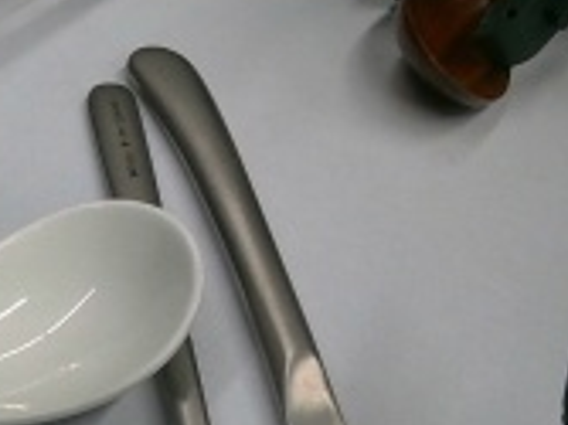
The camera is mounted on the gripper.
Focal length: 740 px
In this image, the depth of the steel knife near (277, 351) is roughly 6 inches.
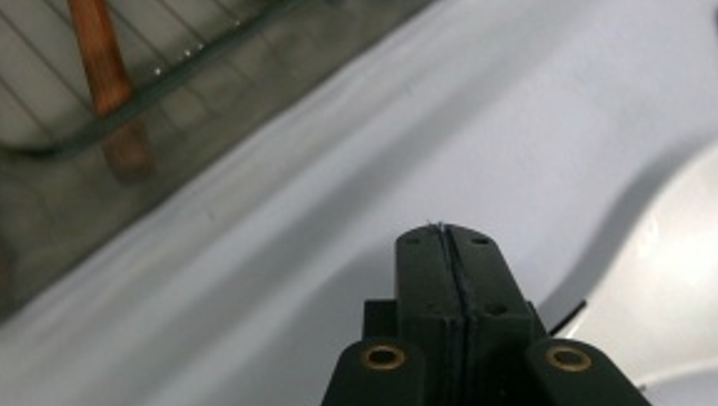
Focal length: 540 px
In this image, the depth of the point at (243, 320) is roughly 4 inches.
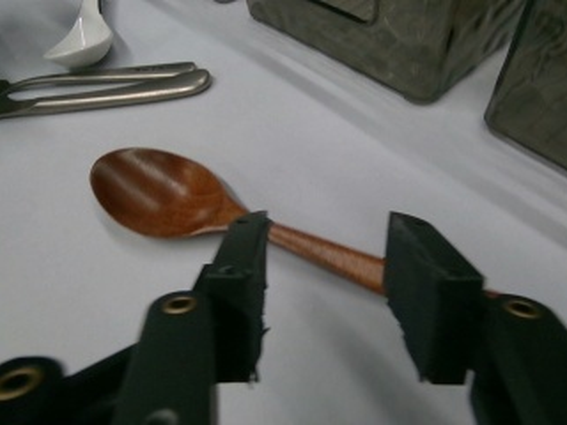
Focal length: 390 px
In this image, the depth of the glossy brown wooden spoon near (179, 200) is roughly 6 inches.
